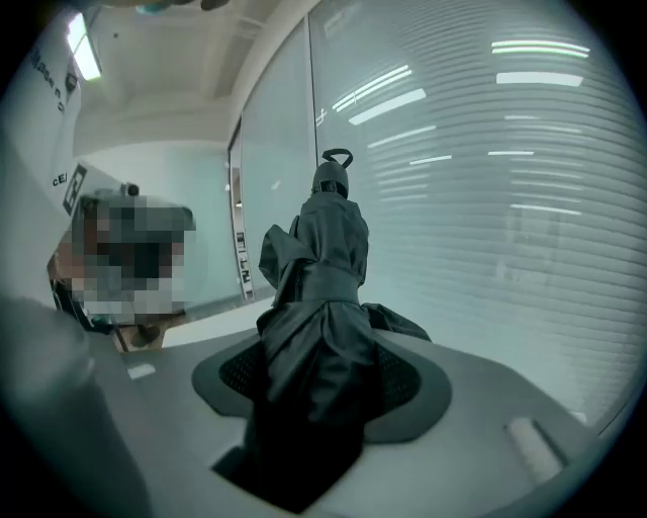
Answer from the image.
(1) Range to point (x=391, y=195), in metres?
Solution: roughly 0.420 metres
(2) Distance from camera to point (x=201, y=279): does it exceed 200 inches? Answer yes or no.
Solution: no
